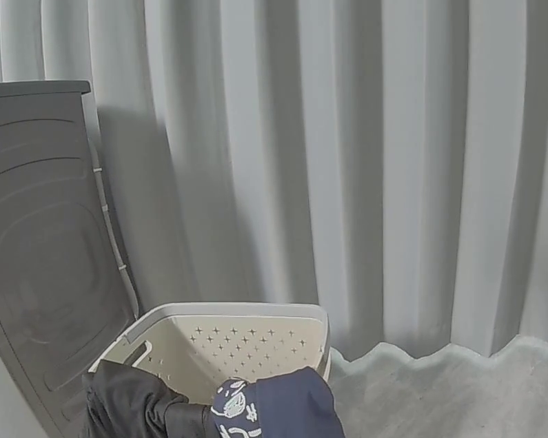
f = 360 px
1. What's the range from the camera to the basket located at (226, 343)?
It's roughly 72.0cm from the lens.
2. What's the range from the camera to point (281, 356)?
It's roughly 68.5cm from the lens.
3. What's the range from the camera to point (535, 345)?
It's roughly 83.5cm from the lens.
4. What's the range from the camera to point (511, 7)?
It's roughly 62.9cm from the lens.
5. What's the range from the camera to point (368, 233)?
It's roughly 88.6cm from the lens.
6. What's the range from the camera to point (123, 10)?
It's roughly 92.8cm from the lens.
